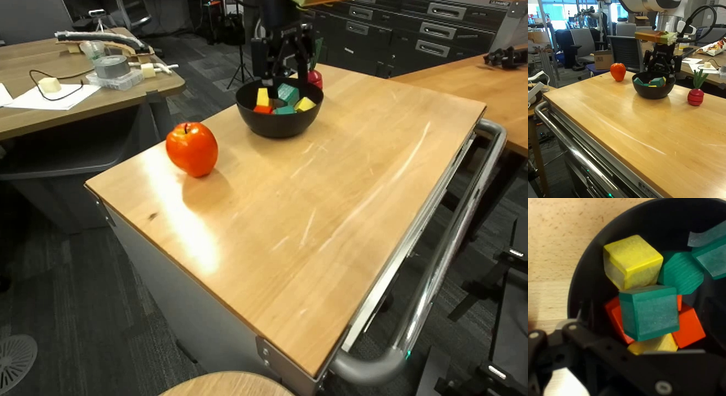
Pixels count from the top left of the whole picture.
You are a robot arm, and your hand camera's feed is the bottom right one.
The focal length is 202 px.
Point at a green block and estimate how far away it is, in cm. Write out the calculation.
Location: (657, 316)
Opposite edges: (622, 317), (677, 308)
Size in the image = √((677 − 622)² + (317 − 308)²) = 56 px
True size ≈ 4.6 cm
Distance = focal length × true size / size in the image = 202 × 4.6 / 56 = 16.6 cm
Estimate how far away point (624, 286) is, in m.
0.171
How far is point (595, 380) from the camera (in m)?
0.095
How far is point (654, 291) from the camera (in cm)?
15.2
